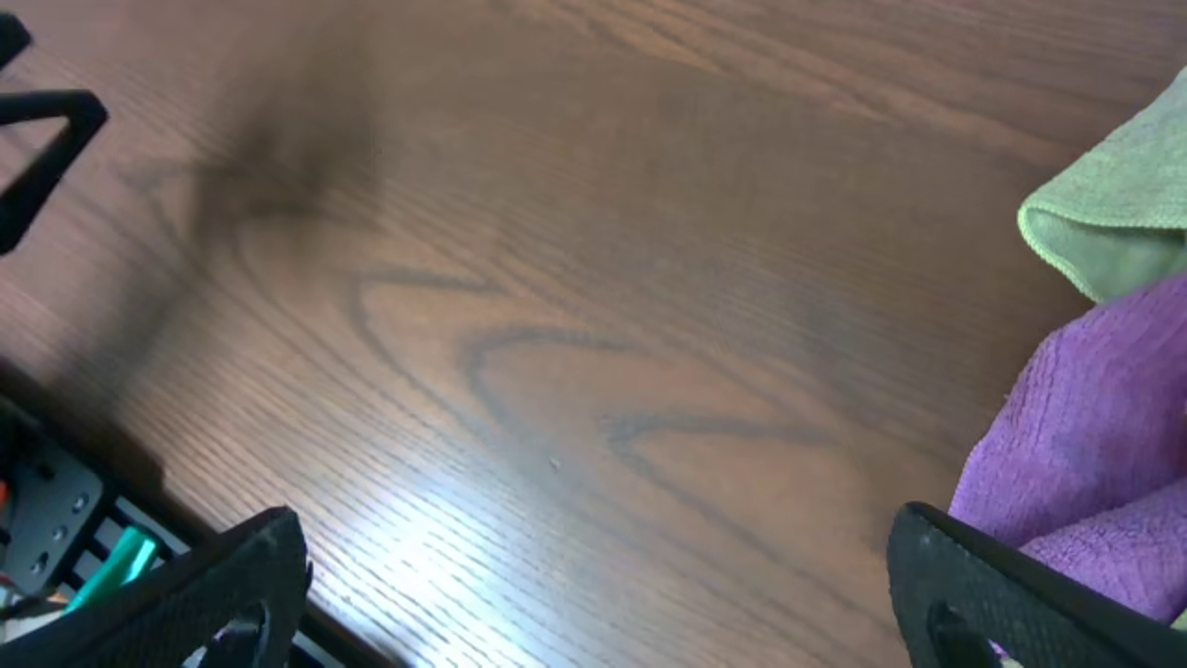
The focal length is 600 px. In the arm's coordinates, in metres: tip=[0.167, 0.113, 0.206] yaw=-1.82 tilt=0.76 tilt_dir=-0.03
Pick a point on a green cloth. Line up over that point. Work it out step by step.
Green cloth: pixel (1102, 219)
Spot straight below the gripper: (676, 535)
Offset right in the image: about 0.196 m
Offset up in the image: about 0.137 m
Image right, in the arm's axes = (cos(yaw), sin(yaw)) = (cos(-1.82), sin(-1.82)) = (-0.247, -0.969)
Image up, in the arm's axes = (-sin(yaw), cos(yaw)) = (0.969, -0.247)
Move = offset right * image right + offset up * image up = 0.196 * (-0.247, -0.969) + 0.137 * (0.969, -0.247) = (0.084, -0.224) m
New position = tip + move = (0.167, 0.113) + (0.084, -0.224) = (0.251, -0.111) m
Length of the move = sqrt(0.084^2 + (-0.224)^2) = 0.239 m
Already lined up (within 0.02 m)? 0.239 >= 0.02, so no
